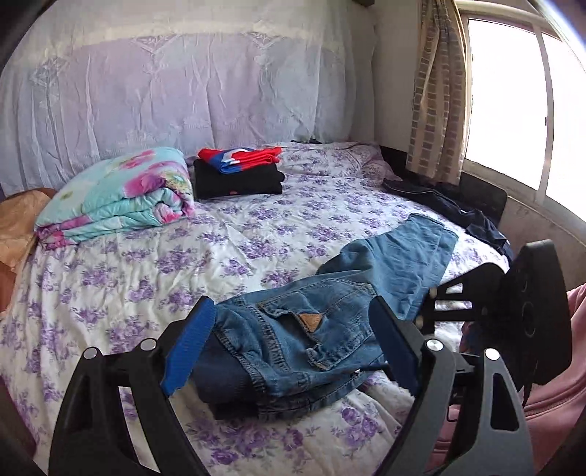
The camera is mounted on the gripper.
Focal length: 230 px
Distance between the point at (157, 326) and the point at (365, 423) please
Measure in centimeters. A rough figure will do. 26 centimeters
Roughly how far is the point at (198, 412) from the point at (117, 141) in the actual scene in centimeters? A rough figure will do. 88 centimeters
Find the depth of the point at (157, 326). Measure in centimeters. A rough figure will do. 23 centimeters
